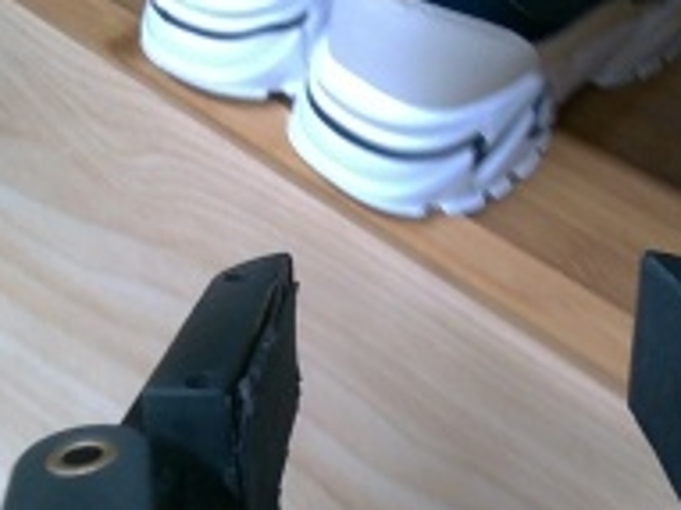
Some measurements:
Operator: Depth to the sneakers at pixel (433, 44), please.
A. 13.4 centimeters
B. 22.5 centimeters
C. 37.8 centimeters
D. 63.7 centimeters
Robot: B. 22.5 centimeters
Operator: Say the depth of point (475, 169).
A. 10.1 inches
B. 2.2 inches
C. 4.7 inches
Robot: A. 10.1 inches
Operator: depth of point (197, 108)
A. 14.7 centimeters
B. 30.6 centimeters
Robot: B. 30.6 centimeters
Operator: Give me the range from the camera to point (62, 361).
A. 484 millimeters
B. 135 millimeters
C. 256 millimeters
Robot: C. 256 millimeters
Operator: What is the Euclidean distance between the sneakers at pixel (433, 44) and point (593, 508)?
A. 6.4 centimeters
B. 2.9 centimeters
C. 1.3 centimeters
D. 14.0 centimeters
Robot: D. 14.0 centimeters
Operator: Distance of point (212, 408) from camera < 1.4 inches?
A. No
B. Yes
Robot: A. No
